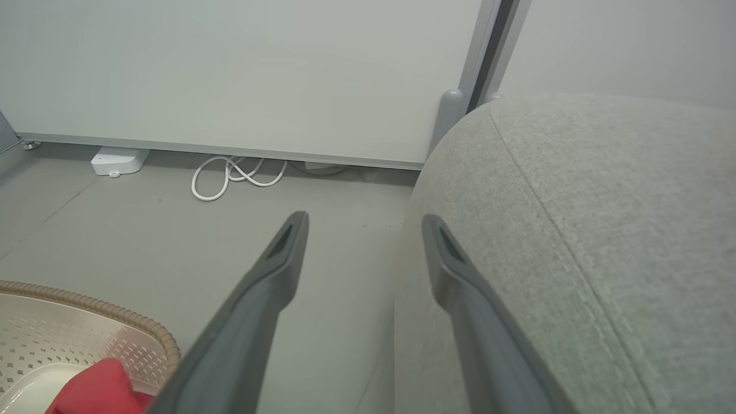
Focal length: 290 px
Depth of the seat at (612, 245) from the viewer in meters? 0.110 m
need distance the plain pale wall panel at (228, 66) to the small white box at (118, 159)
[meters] 0.364 m
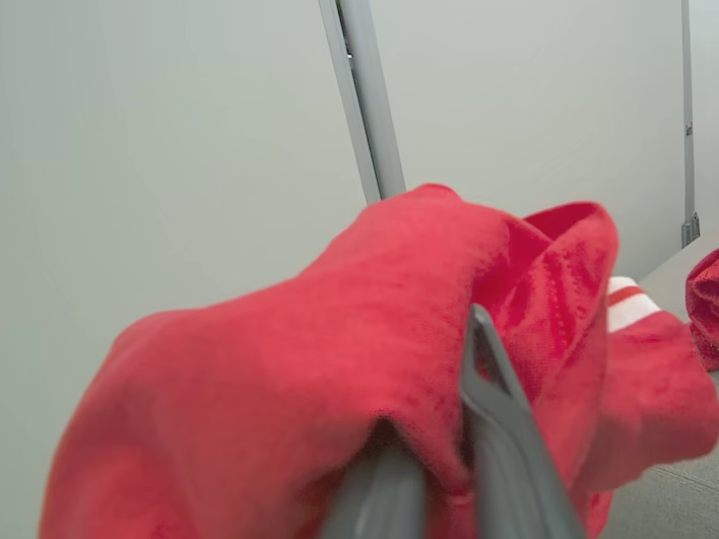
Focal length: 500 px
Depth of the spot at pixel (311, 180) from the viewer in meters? 0.688 m
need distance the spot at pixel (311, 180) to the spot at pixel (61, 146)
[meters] 0.268 m
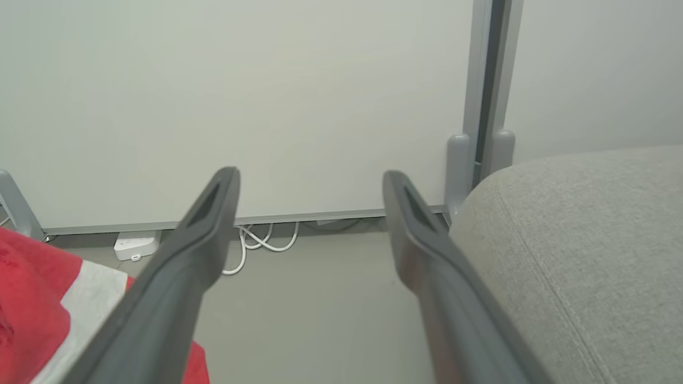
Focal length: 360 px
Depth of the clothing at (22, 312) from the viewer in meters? 0.163 m
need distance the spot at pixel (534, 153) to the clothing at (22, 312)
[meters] 0.759 m
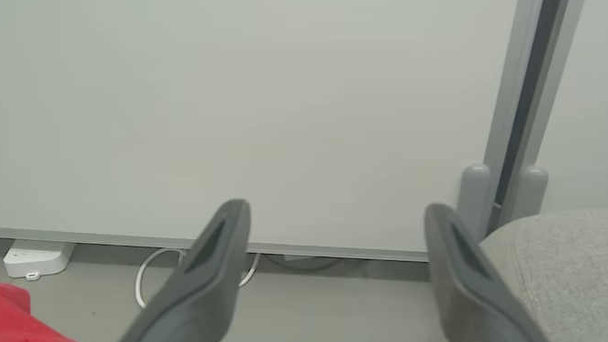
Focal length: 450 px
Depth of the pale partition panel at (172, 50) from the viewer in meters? 0.590 m
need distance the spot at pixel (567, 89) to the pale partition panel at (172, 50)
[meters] 0.507 m
